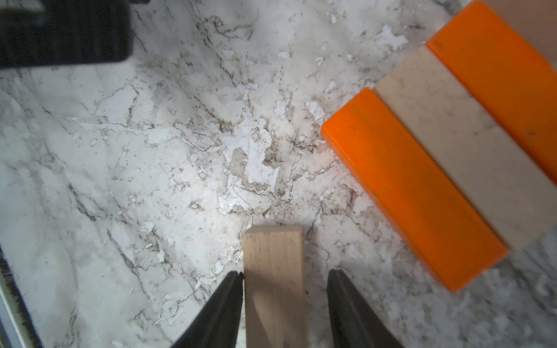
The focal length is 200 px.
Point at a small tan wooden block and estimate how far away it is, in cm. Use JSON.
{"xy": [273, 248], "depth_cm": 8.7}
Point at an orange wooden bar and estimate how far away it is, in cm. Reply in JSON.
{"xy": [453, 242], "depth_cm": 8.1}
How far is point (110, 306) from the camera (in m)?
0.114
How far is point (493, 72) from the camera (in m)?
0.084
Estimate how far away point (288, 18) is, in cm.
11.0
